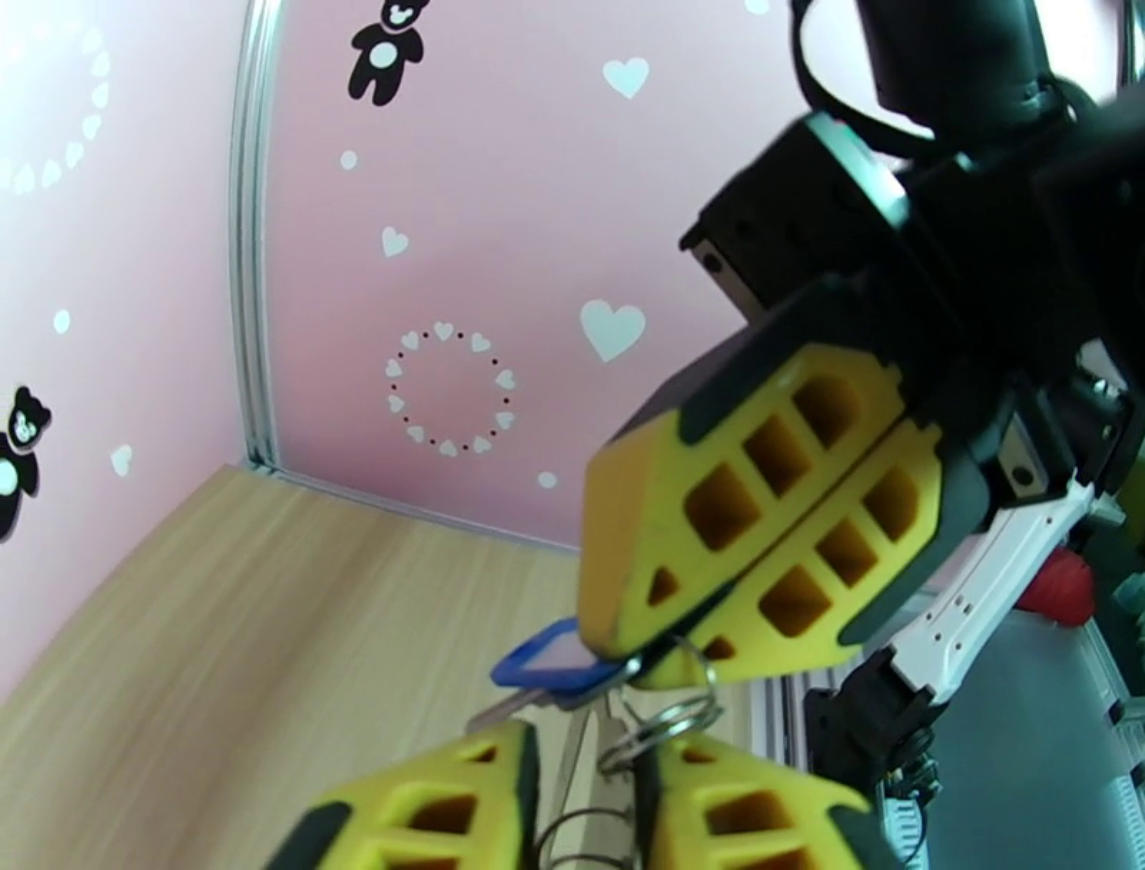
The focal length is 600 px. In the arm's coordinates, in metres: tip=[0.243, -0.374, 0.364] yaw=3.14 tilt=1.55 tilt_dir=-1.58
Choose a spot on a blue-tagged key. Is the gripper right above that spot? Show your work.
Blue-tagged key: pixel (551, 664)
Going straight down, the gripper lands at: (601, 743)
Offset right in the image ≈ -0.009 m
Offset up in the image ≈ 0.015 m
Image right, in the arm's axes = (cos(yaw), sin(yaw)) = (cos(3.14), sin(3.14)) = (-1.000, 0.002)
Image up, in the arm's axes = (-sin(yaw), cos(yaw)) = (-0.002, -1.000)
Move = offset right × image right + offset up × image up = -0.009 × (-1.000, 0.002) + 0.015 × (-0.002, -1.000) = (0.009, -0.015) m
Target = tip + move = (0.243, -0.374) + (0.009, -0.015) = (0.252, -0.389) m
Length of the move = √(0.009² + (-0.015)²) = 0.017 m
Lined up (within 0.02 m)? 0.017 < 0.02, so yes
